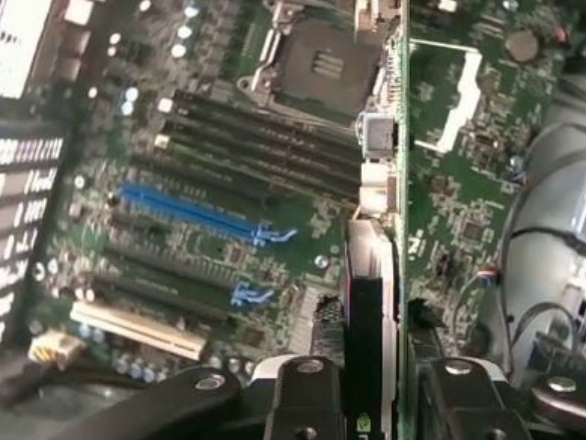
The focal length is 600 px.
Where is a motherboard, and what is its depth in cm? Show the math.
Location: (220, 110)
Endpoints: (75, 85), (500, 231)
Size in the image = √((500 − 75)² + (231 − 85)²) = 449 px
Actual size ≈ 28.8 cm
Depth = focal length × actual size / size in the image = 600 × 28.8 / 449 = 38.5 cm
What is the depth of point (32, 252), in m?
0.383
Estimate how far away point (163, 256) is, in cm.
38.4
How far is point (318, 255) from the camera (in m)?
0.383
